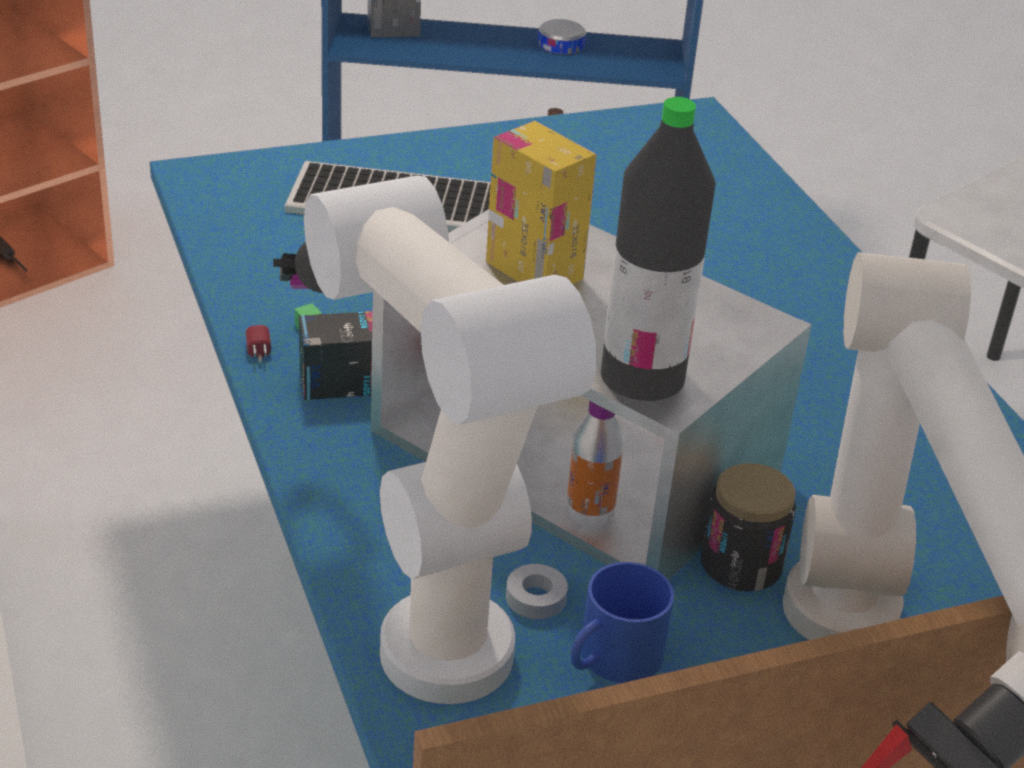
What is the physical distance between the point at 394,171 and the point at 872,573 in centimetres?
105.8

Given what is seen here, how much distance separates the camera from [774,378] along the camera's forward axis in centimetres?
179.6

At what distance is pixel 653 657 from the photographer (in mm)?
1661

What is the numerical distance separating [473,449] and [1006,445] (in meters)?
0.487

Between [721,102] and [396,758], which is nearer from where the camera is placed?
[396,758]

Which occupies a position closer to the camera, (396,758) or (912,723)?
(912,723)

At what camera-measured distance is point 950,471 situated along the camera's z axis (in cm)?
151.9

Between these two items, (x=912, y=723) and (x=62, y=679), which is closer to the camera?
(x=912, y=723)

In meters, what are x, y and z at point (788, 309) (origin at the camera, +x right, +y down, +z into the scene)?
(0.371, -0.100, 2.234)

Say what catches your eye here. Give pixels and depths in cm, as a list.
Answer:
- box (539,204): 177.1 cm

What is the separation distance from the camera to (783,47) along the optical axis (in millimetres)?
4397

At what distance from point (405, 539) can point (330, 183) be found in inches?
38.08

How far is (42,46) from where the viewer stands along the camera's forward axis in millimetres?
3107

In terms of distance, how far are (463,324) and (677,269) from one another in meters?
0.357

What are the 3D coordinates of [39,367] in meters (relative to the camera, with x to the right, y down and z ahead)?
(-0.872, -0.030, 3.076)

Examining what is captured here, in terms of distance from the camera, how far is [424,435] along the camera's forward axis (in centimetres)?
194.2

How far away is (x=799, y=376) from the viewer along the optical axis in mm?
1857

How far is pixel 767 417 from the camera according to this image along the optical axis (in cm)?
183.0
